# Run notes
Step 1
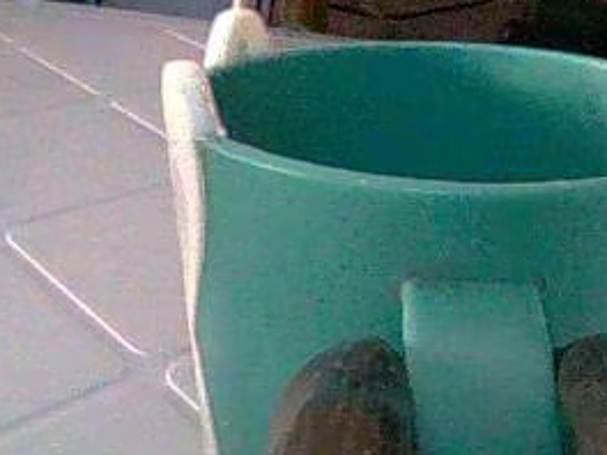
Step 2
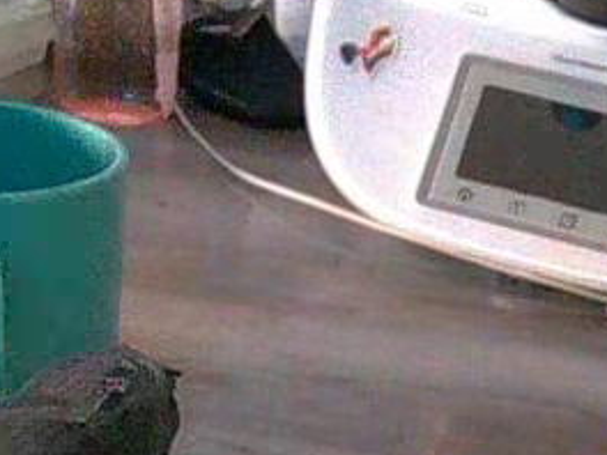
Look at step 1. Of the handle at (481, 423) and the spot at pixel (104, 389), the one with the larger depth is the spot at pixel (104, 389).
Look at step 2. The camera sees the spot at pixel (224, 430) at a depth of 30.9 cm.
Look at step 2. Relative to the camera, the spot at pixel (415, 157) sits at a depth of 45.8 cm.
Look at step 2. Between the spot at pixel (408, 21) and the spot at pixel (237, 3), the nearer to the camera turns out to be the spot at pixel (408, 21).
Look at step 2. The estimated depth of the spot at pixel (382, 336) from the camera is 38.7 cm.
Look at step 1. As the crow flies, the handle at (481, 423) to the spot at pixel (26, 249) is 28.5 cm.
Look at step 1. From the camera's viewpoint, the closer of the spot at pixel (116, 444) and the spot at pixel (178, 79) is the spot at pixel (178, 79).
